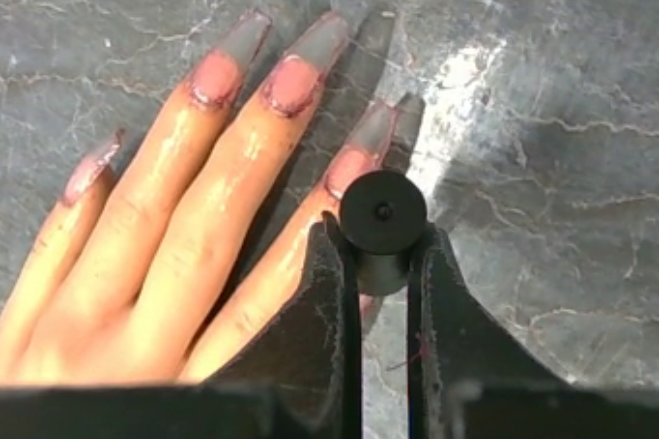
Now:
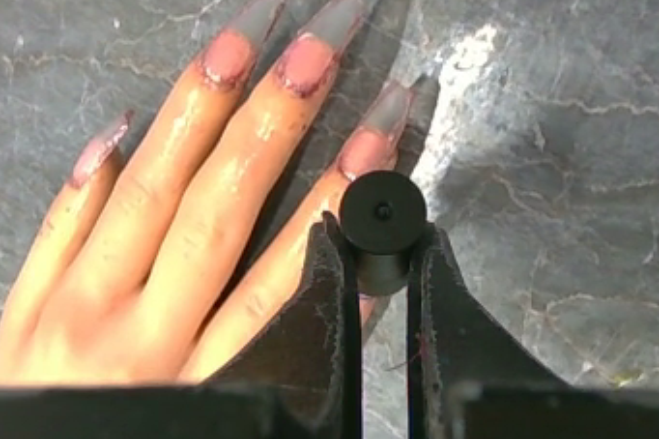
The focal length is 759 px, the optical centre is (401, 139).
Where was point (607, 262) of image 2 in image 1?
[589, 276]
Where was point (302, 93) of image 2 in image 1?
[288, 113]
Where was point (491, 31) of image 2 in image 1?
[473, 51]
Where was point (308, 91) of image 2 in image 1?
[294, 111]
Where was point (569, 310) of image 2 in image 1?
[552, 324]
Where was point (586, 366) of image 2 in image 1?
[570, 379]
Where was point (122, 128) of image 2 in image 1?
[114, 147]
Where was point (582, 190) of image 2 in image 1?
[563, 206]
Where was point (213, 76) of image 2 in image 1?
[201, 97]
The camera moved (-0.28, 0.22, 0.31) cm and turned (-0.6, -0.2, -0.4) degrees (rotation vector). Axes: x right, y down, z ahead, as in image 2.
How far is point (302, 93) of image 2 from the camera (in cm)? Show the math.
Same point in image 1: (288, 113)
Lens distortion: small
Corrected for the turn = (288, 113) rotated by (0.6, 0.2, 0.4) degrees = (291, 104)
Parallax in x = 291 - 302 = -11 px
Pixels from centre = 291 - 401 = -110 px
Depth = (focal length * move right - pixels from centre * move ahead) / parallax = (759 * (-0.28) - (-110) * 0.31) / (-11) = (-212.52 - (-34.1)) / (-11) = -178.42 / (-11) = 16.2 cm
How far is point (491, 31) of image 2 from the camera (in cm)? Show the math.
Same point in image 1: (473, 51)
Lens distortion: small
Corrected for the turn = (473, 51) rotated by (0.6, 0.2, 0.4) degrees = (476, 43)
Parallax in x = 476 - 491 = -15 px
Pixels from centre = 476 - 401 = 75 px
Depth = (focal length * move right - pixels from centre * move ahead) / parallax = (759 * (-0.28) - 75 * 0.31) / (-15) = (-212.52 - 23.25) / (-15) = -235.77 / (-15) = 15.7 cm
